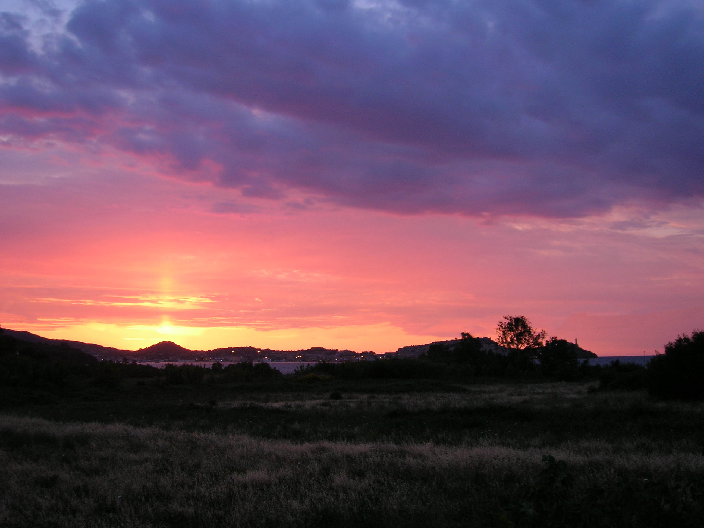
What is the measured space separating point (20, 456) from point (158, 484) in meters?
5.30

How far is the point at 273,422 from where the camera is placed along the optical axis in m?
20.0

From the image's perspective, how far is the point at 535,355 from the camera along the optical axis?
76188 mm

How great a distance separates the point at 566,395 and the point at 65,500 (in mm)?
29068

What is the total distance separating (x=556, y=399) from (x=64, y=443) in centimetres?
2295

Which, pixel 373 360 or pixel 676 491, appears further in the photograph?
pixel 373 360

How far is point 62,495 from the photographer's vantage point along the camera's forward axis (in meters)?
8.56

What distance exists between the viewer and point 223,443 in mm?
13711

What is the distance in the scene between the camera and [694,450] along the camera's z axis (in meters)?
11.0

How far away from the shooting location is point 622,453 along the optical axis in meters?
10.8

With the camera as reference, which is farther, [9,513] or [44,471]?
[44,471]

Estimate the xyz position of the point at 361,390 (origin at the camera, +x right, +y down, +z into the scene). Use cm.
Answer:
(74, 1033, 4153)

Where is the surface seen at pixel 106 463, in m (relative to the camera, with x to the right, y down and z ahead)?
(-5.49, 4.47, 11.41)

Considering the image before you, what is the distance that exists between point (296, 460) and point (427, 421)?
843cm

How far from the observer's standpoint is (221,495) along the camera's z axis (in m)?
8.36

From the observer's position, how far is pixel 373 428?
57.0 feet

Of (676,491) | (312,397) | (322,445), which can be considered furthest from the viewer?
(312,397)

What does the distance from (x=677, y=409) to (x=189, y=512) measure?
18.3m

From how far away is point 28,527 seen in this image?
6.92 metres

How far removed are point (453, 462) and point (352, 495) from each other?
292 cm

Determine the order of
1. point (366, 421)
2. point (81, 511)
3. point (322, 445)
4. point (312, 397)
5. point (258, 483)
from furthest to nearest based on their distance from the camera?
point (312, 397) → point (366, 421) → point (322, 445) → point (258, 483) → point (81, 511)

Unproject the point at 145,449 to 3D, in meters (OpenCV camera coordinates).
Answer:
(-5.42, 4.86, 13.34)

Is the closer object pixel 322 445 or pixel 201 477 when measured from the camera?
pixel 201 477
